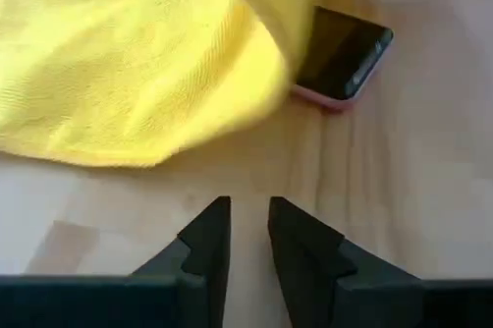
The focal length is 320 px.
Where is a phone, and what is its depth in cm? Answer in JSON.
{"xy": [343, 54], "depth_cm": 18.7}
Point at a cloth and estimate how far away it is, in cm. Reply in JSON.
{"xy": [100, 73], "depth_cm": 16.5}
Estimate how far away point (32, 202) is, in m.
0.138
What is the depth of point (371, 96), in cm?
17.7
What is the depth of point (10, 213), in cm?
13.4
